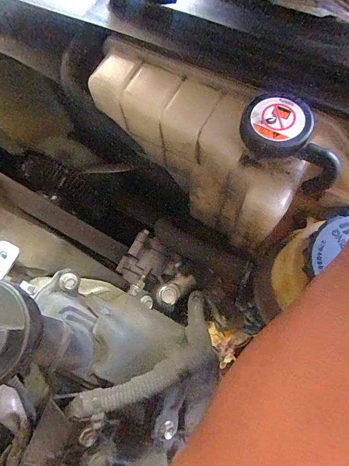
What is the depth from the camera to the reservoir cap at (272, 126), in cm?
21.9
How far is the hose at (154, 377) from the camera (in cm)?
24.1
